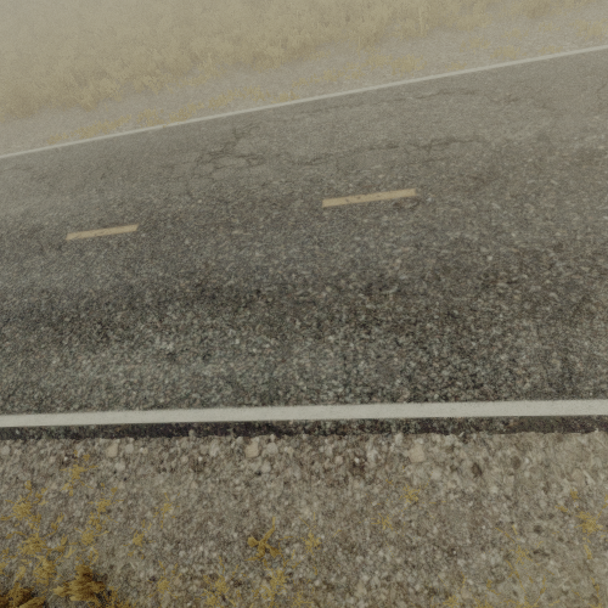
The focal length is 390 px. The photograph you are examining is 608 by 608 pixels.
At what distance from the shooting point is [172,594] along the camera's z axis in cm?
395

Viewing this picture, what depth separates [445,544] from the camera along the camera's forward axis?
12.3 ft

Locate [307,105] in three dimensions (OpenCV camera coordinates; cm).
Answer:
(7, -427, 889)

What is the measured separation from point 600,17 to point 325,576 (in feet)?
39.1

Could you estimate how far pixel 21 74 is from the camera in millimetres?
13615

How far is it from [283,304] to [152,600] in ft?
12.7

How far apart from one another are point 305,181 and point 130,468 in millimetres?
5380

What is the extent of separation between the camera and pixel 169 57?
11343 millimetres

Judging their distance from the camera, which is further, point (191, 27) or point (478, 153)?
point (191, 27)

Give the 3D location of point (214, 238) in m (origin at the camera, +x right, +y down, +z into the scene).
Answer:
(-1.52, -1.07, 6.77)

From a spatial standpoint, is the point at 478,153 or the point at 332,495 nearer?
the point at 332,495

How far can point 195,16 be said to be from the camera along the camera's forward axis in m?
13.6

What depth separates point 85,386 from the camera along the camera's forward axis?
5593 mm

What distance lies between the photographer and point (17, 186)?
30.4 ft

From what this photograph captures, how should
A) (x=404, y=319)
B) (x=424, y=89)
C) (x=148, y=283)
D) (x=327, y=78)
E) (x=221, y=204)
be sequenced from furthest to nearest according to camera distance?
(x=327, y=78) → (x=424, y=89) → (x=221, y=204) → (x=148, y=283) → (x=404, y=319)

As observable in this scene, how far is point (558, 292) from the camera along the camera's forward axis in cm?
492

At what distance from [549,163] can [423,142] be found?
2.03m

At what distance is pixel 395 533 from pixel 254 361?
2.67m

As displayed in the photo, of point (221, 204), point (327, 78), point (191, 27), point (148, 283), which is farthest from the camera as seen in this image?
point (191, 27)

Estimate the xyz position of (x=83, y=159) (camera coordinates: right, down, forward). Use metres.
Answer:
(-5.15, -3.30, 9.43)

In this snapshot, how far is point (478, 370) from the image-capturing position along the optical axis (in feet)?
15.0

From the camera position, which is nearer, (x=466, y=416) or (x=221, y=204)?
(x=466, y=416)

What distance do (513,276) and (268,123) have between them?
609 centimetres
